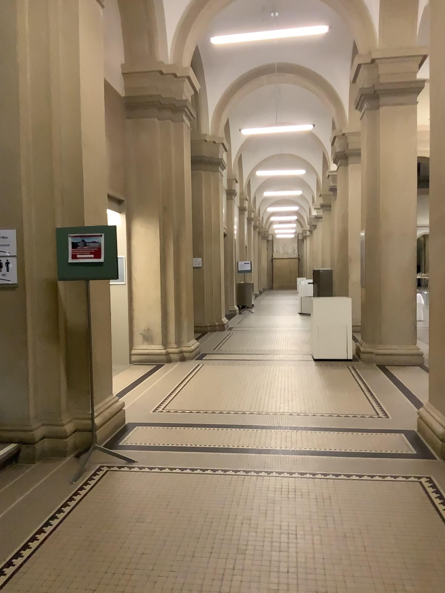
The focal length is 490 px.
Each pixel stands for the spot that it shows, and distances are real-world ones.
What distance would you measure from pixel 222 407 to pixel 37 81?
11.0 feet

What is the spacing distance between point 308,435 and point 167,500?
158cm

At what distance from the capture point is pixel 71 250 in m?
3.69

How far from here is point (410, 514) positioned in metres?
2.90

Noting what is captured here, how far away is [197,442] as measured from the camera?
413 cm

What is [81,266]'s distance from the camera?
3.67m

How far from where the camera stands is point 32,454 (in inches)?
150

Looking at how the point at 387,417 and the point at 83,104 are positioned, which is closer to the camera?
the point at 83,104

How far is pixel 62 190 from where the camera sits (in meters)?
4.04

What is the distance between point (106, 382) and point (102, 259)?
1.12m

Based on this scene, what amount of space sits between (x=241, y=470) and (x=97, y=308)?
1.80 metres

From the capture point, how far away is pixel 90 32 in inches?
166

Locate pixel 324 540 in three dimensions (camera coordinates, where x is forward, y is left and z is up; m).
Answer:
(2.65, -0.54, -1.32)

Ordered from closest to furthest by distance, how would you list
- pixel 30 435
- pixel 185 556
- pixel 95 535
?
pixel 185 556 < pixel 95 535 < pixel 30 435

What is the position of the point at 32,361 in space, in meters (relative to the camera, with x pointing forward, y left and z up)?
(3.95, 1.53, -0.53)

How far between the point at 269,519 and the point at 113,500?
0.99 m

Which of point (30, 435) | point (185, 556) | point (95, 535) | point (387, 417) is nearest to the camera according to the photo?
point (185, 556)

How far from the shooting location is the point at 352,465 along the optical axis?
360 centimetres

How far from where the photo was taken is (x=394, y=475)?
343 cm

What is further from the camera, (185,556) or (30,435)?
(30,435)

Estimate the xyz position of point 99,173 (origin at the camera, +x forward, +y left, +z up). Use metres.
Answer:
(4.36, 1.09, 1.07)

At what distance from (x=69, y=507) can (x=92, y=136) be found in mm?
2937

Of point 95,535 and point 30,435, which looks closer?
point 95,535
